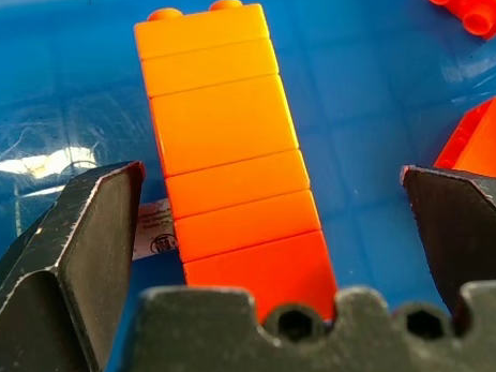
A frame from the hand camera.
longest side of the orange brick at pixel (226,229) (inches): 1.2
